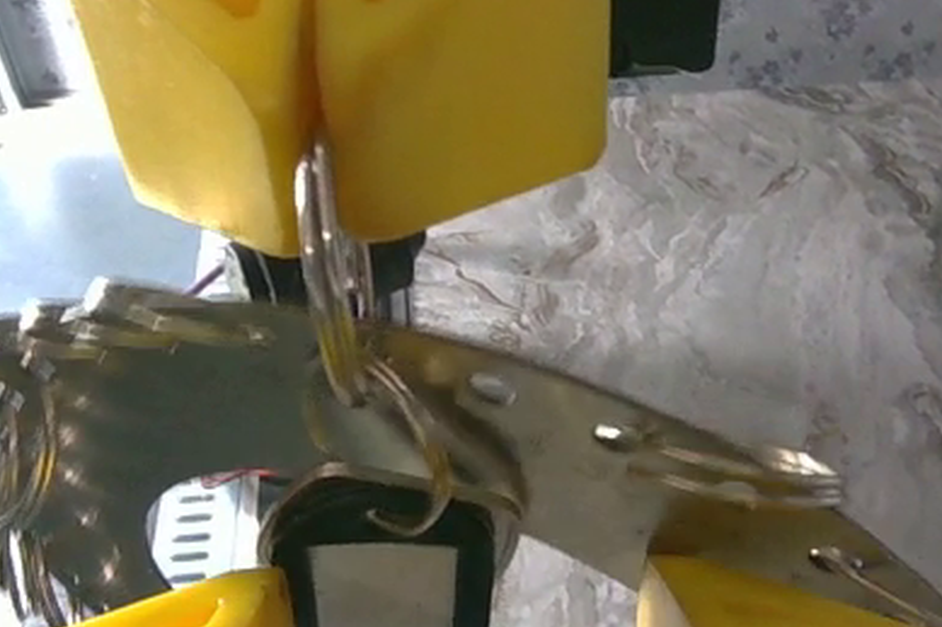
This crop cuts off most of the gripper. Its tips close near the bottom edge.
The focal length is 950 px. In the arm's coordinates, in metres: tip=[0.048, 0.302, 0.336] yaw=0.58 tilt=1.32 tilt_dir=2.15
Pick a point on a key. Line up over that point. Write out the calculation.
Key: pixel (383, 616)
Going straight down, the gripper lands at: (466, 608)
Error right in the image: about -0.008 m
Error up in the image: about 0.000 m
Image right, in the arm's axes = (cos(yaw), sin(yaw)) = (cos(0.58), sin(0.58)) = (0.836, 0.548)
Image up, in the arm's axes = (-sin(yaw), cos(yaw)) = (-0.548, 0.836)
Move = error right * image right + error up * image up = -0.008 * (0.836, 0.548) + 0.000 * (-0.548, 0.836) = (-0.007, -0.004) m
New position = tip + move = (0.048, 0.302) + (-0.007, -0.004) = (0.041, 0.298) m
Length of the move = sqrt((-0.007)^2 + (-0.004)^2) = 0.008 m
Lined up already (within 0.02 m)? 0.008 < 0.02, so yes
